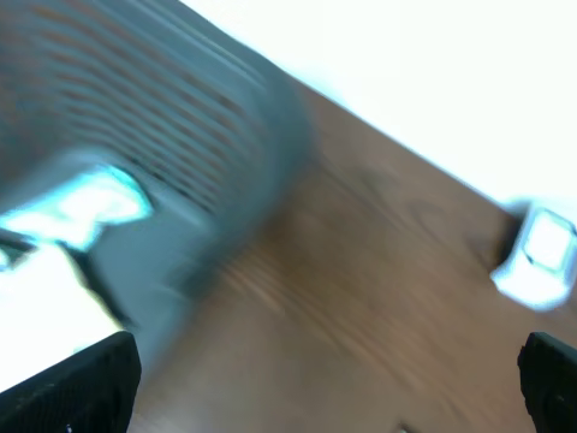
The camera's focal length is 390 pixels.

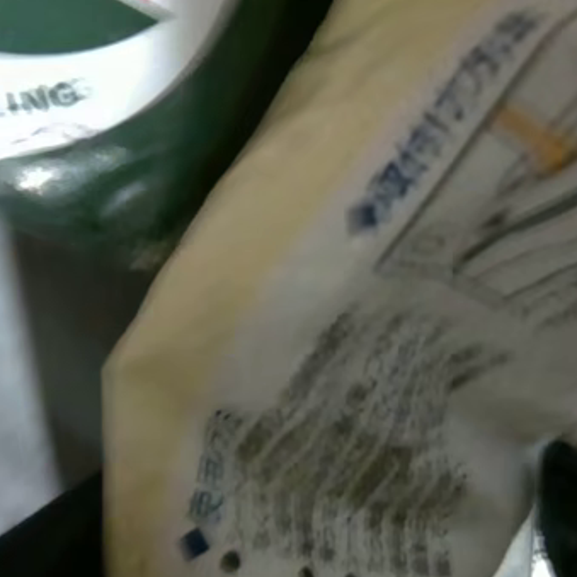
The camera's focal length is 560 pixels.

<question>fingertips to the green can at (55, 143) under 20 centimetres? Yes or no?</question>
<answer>yes</answer>
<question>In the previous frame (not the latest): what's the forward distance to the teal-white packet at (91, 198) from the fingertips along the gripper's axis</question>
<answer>31.5 centimetres</answer>
